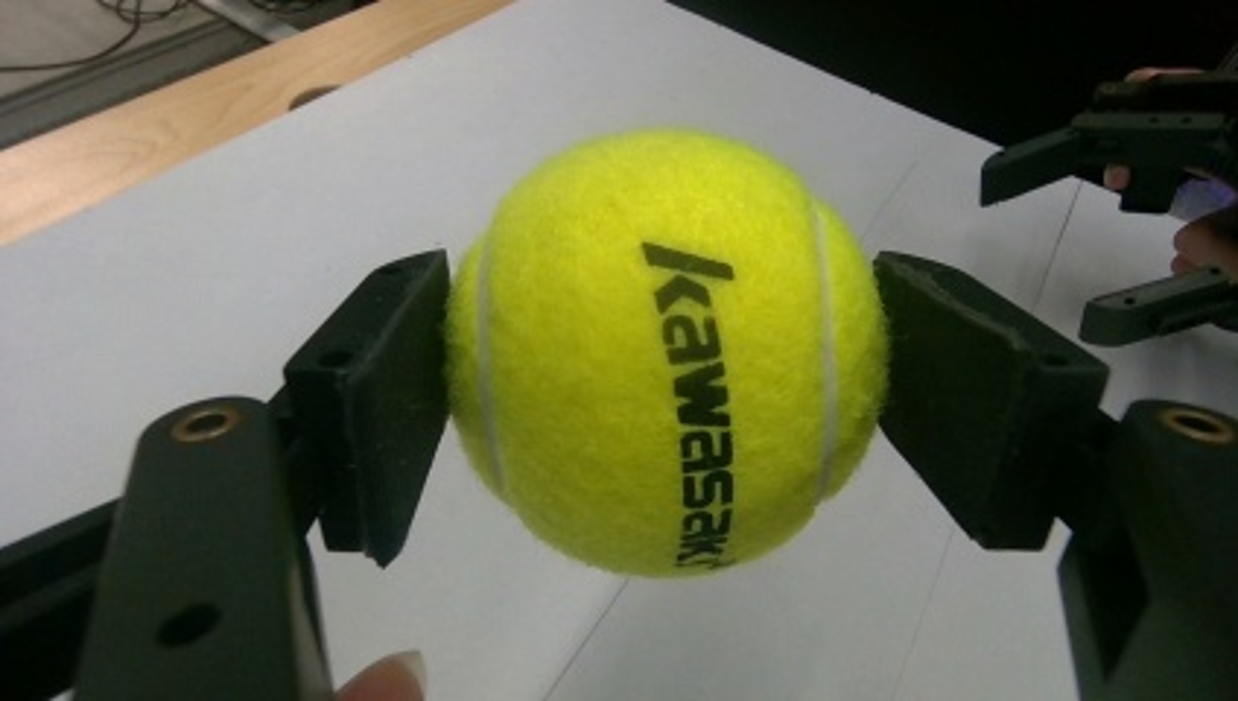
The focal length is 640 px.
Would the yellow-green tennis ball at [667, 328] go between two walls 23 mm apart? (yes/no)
No.
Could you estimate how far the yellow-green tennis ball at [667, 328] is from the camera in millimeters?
It's about 62 mm away.
